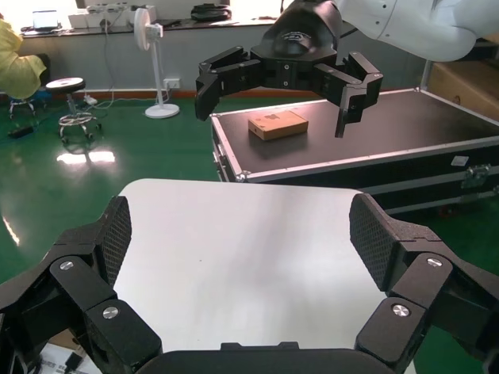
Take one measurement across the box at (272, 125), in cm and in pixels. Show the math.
Physical span: about 26.7 cm
Opposite edges: (250, 131), (304, 119)
Span in the image = sqrt((304 - 250)^2 + (131 - 119)^2) = 55 px
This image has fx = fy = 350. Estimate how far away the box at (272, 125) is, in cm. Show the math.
Depth = focal length * physical span / span in the image = 350 * 26.7 / 55 = 169.9 cm
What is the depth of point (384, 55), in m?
3.127
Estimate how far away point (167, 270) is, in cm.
59.4
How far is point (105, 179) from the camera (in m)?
2.414
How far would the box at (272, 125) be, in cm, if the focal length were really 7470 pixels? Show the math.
Depth = focal length * physical span / span in the image = 7470 * 26.7 / 55 = 3626.3 cm
